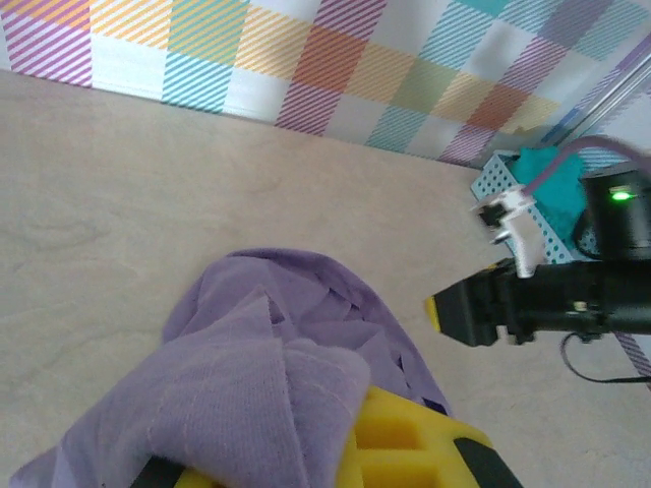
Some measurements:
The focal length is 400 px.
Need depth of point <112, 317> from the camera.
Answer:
approx. 37.0 cm
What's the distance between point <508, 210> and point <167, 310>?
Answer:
approx. 32.9 cm
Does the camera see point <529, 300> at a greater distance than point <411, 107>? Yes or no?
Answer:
no
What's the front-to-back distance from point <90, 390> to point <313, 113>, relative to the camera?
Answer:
approx. 32.0 cm
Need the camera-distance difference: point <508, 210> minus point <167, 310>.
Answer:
approx. -6.2 cm
